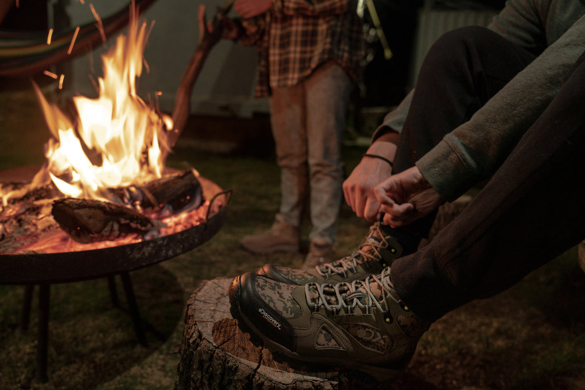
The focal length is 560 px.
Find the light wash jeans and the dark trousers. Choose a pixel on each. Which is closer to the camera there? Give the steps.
Light wash jeans: at (312, 146), depth: about 191.0 cm
Dark trousers: at (453, 96), depth: about 107.6 cm
Depths: 107.6 < 191.0
Answer: dark trousers
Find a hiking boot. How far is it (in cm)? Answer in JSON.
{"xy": [330, 322], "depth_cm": 97.8}
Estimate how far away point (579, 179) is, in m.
0.803
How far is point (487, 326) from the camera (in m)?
1.567
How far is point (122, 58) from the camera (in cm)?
170.9
